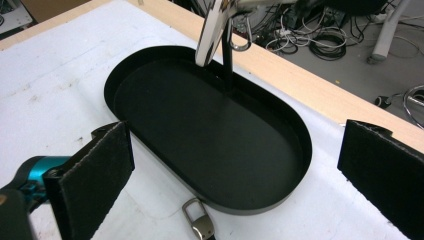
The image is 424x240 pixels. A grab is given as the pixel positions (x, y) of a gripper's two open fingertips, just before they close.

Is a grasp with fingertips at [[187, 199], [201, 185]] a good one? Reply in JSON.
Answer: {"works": true}

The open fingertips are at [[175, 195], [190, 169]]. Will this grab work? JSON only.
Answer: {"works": true}

